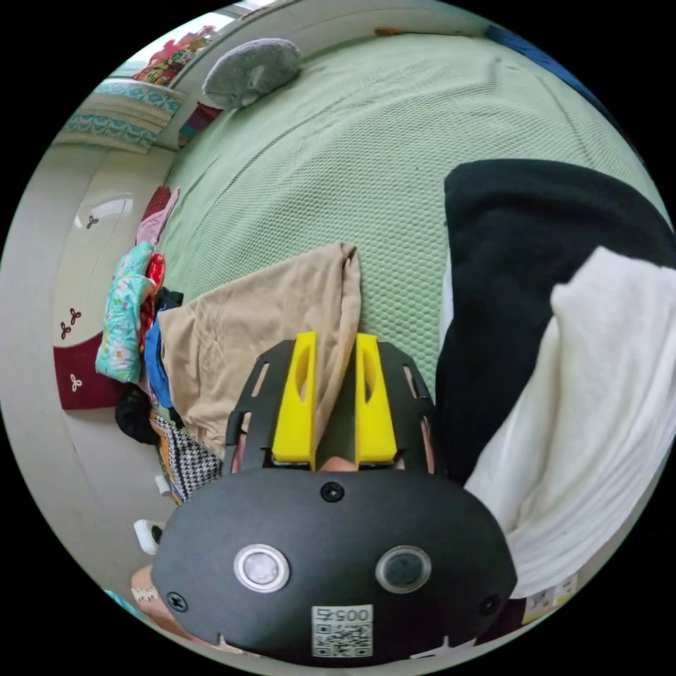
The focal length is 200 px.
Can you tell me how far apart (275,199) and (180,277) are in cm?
38.9

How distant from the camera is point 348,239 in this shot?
196 millimetres

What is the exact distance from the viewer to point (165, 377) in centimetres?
38.2

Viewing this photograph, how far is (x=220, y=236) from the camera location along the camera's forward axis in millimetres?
319

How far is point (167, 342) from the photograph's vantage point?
343 millimetres

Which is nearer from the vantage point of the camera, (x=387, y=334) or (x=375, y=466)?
(x=375, y=466)

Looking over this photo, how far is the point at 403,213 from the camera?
166mm

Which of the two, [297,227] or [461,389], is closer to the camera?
[461,389]

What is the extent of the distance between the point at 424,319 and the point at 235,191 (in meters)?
0.442

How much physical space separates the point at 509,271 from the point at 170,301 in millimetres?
642

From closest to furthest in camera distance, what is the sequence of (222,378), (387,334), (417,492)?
1. (417,492)
2. (387,334)
3. (222,378)

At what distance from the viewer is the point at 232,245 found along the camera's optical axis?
293mm

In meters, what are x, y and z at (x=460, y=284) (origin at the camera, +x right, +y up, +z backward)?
(0.067, 0.032, -0.093)

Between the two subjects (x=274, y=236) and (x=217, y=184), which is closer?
(x=274, y=236)

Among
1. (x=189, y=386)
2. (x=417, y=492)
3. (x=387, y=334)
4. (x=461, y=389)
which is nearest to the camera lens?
(x=417, y=492)

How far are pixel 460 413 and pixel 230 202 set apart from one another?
0.493 metres

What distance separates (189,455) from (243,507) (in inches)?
40.32

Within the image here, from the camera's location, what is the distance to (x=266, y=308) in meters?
0.253

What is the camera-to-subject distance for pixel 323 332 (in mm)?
195

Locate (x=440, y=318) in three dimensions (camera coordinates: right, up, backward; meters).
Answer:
(0.083, 0.019, -0.147)

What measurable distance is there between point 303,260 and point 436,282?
0.485 feet

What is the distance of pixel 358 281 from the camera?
186 mm

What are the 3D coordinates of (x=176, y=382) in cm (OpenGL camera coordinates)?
(-37.6, -9.3, -35.6)
